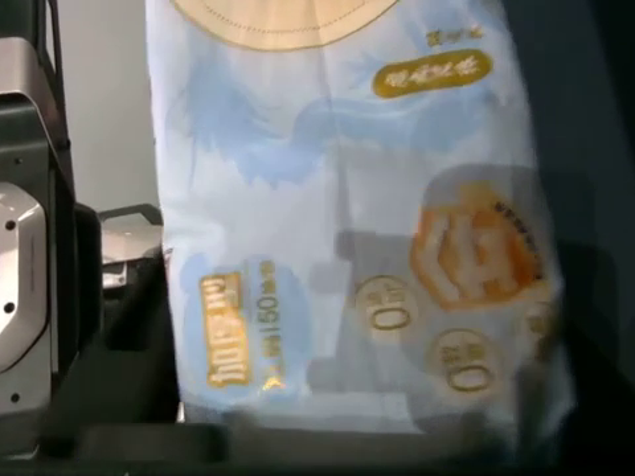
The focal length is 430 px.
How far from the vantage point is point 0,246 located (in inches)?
11.47

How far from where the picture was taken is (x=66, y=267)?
33.4cm

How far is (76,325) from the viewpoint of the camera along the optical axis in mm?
347

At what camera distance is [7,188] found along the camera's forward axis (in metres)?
0.308

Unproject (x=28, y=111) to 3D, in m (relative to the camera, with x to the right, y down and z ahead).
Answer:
(-0.220, -0.096, 0.319)

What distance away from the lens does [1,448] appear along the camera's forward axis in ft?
0.908

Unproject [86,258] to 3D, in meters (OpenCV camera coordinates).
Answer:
(-0.213, 0.019, 0.390)

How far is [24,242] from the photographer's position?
0.297 metres

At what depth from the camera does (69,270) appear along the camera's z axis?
0.340 m

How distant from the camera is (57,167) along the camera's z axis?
0.333m

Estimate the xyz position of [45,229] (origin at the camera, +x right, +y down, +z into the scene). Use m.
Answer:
(-0.204, -0.006, 0.315)

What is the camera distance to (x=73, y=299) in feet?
1.140
